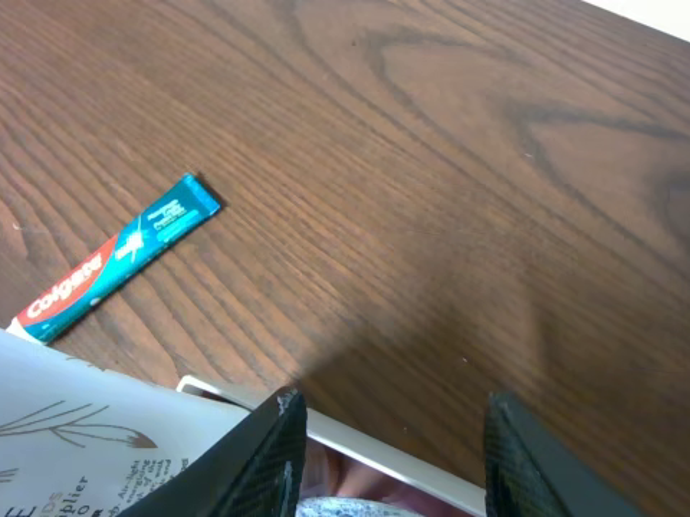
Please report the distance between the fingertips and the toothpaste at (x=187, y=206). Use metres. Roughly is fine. 0.23 metres.
